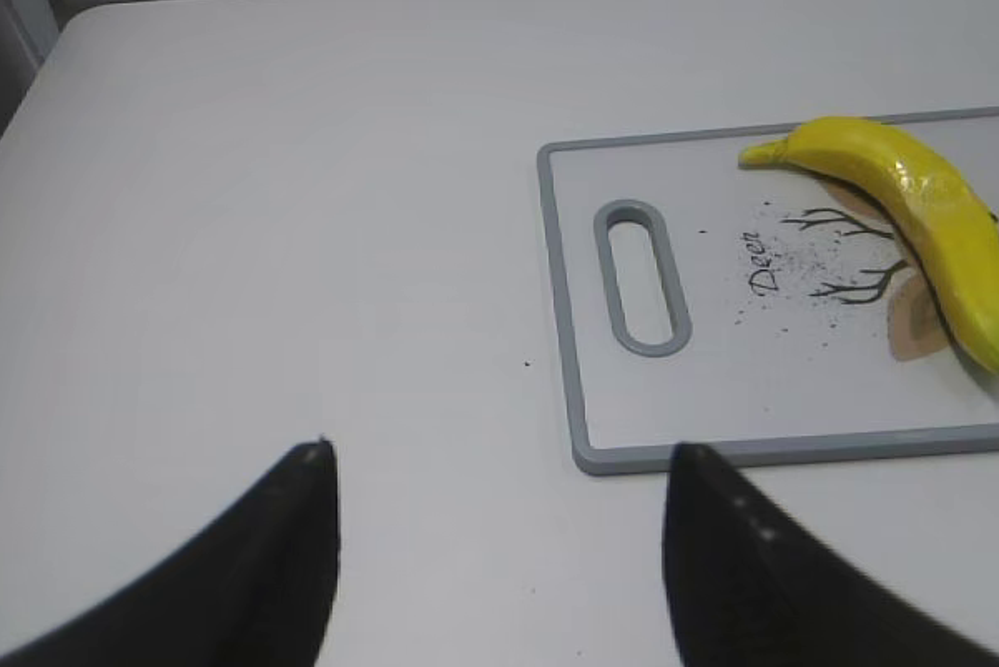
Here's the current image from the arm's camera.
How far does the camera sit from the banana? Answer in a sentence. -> The camera sees the banana at a depth of 407 mm.
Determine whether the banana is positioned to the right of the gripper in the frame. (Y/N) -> Y
